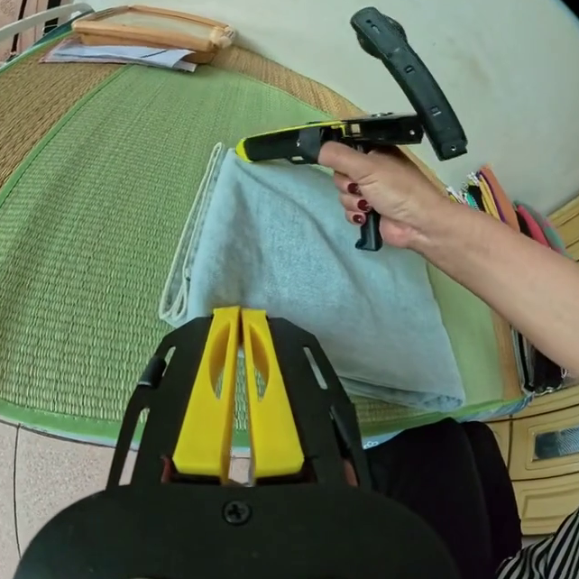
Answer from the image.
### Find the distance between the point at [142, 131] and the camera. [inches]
roughly 7.9 inches

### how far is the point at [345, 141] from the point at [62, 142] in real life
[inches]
roughly 9.6 inches

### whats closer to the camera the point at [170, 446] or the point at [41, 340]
the point at [170, 446]

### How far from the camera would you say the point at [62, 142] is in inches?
roughly 5.8 inches

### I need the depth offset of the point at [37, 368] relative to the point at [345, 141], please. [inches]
roughly -4.2 inches

